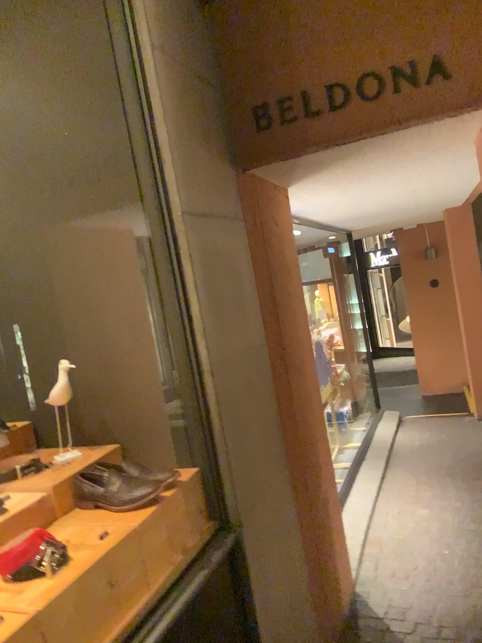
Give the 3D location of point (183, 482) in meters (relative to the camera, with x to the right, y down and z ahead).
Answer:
(-0.17, 0.50, 1.61)

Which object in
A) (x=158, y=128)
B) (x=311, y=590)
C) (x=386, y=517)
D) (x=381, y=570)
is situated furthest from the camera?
(x=386, y=517)

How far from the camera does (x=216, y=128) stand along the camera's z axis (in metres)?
2.01

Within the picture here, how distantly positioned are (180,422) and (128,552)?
46cm

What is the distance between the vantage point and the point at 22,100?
1.79 metres

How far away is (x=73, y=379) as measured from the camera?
1844 mm

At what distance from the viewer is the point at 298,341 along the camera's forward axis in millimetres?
2467

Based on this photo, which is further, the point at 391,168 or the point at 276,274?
the point at 391,168

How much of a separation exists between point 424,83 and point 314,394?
4.56ft

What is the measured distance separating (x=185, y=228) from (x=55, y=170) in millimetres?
499

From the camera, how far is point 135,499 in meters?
1.47

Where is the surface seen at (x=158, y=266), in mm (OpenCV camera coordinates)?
(-255, -150, 1669)

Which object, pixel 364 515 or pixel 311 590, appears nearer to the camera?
pixel 311 590

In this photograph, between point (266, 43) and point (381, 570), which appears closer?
point (266, 43)

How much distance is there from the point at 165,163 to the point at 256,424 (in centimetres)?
98

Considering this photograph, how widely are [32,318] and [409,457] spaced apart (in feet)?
13.4

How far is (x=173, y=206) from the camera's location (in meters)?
1.63

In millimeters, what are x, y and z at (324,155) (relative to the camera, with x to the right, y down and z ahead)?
(333, -629, 2121)

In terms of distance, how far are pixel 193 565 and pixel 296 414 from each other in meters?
0.93

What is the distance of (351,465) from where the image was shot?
4.80 meters

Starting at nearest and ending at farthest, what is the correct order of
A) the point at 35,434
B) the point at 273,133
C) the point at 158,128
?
1. the point at 158,128
2. the point at 35,434
3. the point at 273,133

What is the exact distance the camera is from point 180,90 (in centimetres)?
176

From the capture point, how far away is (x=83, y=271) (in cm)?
178
